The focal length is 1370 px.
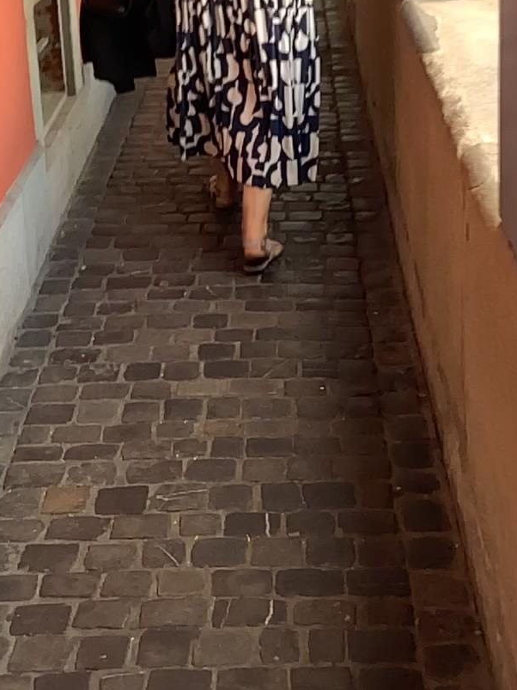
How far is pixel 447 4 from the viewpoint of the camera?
3284 millimetres

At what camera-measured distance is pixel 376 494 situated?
8.95ft

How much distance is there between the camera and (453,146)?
3148 millimetres

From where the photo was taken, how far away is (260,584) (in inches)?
96.9

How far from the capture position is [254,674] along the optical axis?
88.5 inches

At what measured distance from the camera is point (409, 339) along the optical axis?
330 cm

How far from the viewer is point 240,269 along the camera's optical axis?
3786mm

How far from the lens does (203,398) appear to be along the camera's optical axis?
10.2 ft

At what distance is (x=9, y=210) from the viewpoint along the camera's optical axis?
11.4 feet

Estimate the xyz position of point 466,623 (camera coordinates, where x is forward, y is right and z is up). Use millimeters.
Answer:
(2335, 347, -459)
